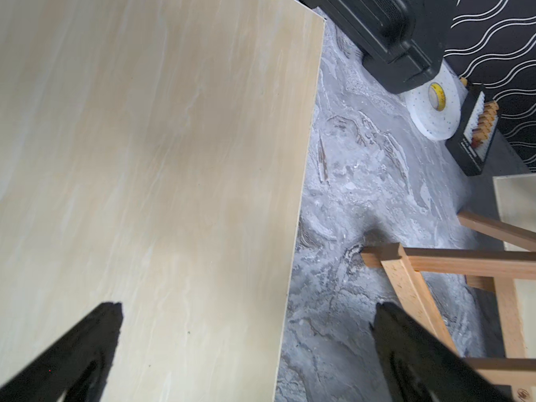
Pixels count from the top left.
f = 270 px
[INFO] the small white tape roll near (x=435, y=122) observed depth: 40 cm.
[INFO] the board near (x=94, y=172) offset from the gripper tips along pointing direction: 13 cm.
[INFO] the small white tape roll near (x=435, y=122) lateral displacement from the fingertips: Right 28 cm.
